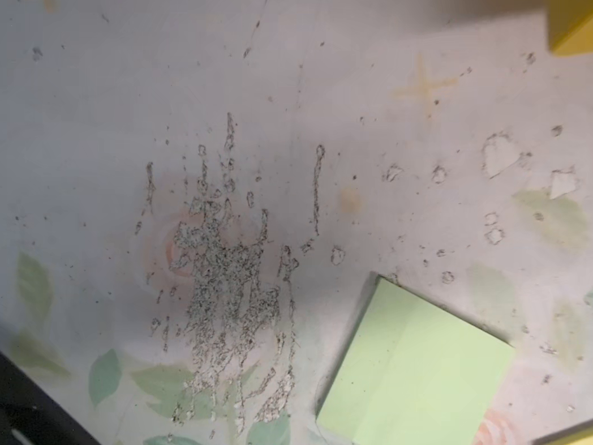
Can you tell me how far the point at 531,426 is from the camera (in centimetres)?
17.3

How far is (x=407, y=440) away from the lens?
17.8 cm

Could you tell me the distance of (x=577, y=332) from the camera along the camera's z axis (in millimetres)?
171

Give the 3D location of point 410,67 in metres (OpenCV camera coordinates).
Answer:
(0.058, -0.072, 0.191)

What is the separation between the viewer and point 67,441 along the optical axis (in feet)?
0.674

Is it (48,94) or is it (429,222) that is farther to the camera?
(48,94)

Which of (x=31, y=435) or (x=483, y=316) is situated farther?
(x=31, y=435)

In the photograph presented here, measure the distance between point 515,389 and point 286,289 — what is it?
13.1cm

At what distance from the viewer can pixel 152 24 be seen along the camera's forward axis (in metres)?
0.213

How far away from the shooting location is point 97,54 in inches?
8.54

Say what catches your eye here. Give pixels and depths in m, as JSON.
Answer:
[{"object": "green note", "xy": [416, 381], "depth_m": 0.179}]

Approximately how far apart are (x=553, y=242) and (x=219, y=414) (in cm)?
19.3

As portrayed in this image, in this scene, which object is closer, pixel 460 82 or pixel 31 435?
pixel 460 82

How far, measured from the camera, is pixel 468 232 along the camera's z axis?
183 mm

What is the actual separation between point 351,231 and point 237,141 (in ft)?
0.228

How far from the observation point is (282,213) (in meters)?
0.199

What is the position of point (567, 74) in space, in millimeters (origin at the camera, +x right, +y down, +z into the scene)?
(137, -70, 177)

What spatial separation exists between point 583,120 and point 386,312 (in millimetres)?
137
